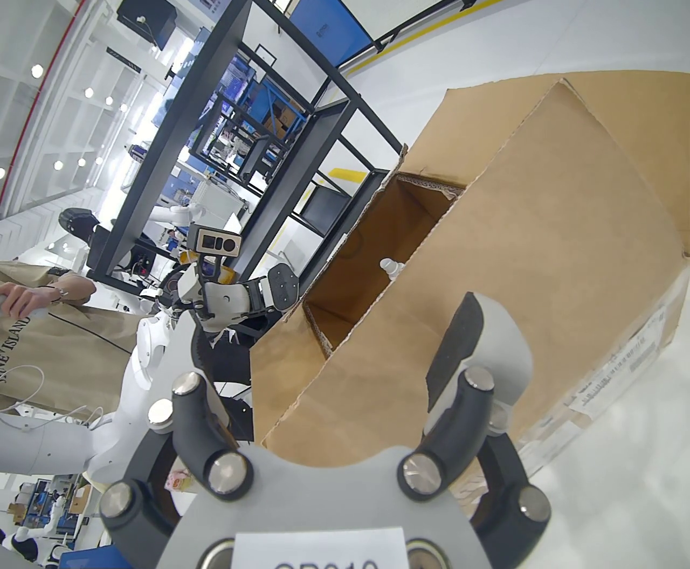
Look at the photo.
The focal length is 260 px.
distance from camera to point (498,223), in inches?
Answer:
5.3 inches or so.
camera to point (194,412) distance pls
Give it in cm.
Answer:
Maybe 7.2 centimetres.
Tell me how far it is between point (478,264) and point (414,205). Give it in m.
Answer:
Roughly 0.279 metres.
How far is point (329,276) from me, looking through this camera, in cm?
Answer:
Depth: 41.6 centimetres.
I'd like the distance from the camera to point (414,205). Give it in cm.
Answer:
Close to 39.5 centimetres.
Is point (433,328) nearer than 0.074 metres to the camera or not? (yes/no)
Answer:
No.
